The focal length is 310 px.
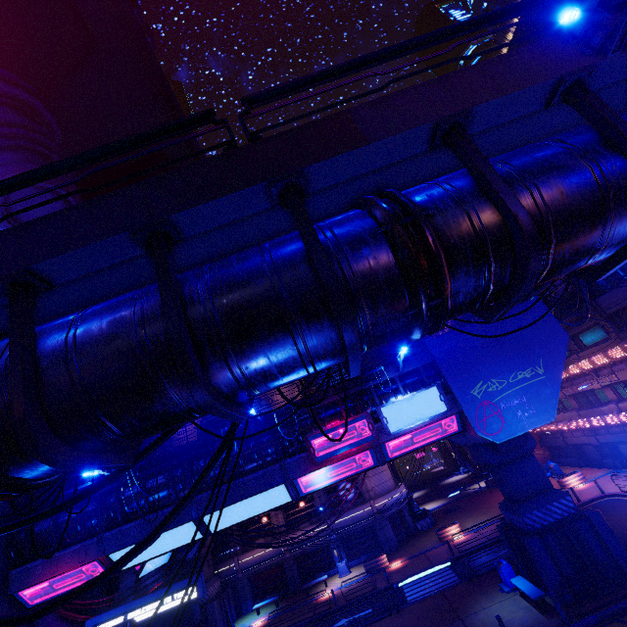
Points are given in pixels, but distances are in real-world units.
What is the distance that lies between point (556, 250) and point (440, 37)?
11.6 ft

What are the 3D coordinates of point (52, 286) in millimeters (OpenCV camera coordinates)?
(-2907, -300, 3490)

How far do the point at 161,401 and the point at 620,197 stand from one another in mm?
5260

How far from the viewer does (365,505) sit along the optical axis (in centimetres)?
3234

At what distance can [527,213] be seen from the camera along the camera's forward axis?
3.04 metres

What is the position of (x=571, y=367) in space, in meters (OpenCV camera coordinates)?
(23.69, 4.99, 28.77)

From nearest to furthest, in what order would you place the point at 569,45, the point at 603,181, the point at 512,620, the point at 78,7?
the point at 603,181, the point at 569,45, the point at 512,620, the point at 78,7

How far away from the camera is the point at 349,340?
302 cm

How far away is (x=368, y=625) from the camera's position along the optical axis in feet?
64.7

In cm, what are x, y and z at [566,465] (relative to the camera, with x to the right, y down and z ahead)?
(2860, 1721, 3541)

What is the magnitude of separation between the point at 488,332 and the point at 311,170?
17.9m

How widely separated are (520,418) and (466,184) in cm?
1682

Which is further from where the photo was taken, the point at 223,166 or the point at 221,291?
the point at 223,166

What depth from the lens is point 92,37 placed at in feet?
137

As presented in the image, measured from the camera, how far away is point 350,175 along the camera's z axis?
12.0 ft

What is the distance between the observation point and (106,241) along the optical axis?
3.27 metres

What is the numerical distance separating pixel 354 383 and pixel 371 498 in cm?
2215

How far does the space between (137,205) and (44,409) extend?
88.3 inches

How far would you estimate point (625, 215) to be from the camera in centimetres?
339

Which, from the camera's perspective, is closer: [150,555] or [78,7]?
[150,555]

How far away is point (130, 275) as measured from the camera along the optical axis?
391 cm

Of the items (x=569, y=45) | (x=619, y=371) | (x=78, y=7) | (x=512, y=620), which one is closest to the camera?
(x=569, y=45)

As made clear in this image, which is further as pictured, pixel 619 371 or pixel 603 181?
pixel 619 371
